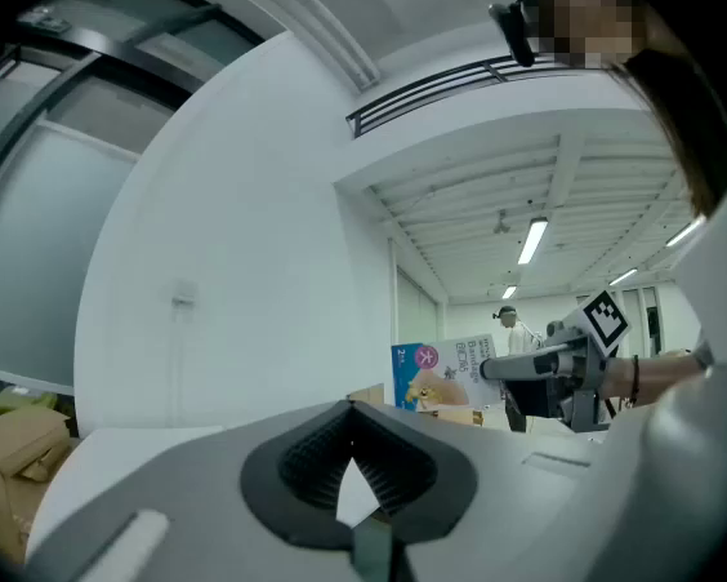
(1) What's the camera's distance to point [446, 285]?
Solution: It's about 184.6 in away.
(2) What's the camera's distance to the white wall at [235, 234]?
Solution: It's about 31.6 in away.
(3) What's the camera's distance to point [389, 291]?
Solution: It's about 91.2 in away.
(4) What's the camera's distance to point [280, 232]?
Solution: It's about 41.1 in away.
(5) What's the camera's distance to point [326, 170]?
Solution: It's about 61.1 in away.
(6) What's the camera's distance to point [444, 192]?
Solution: It's about 79.7 in away.
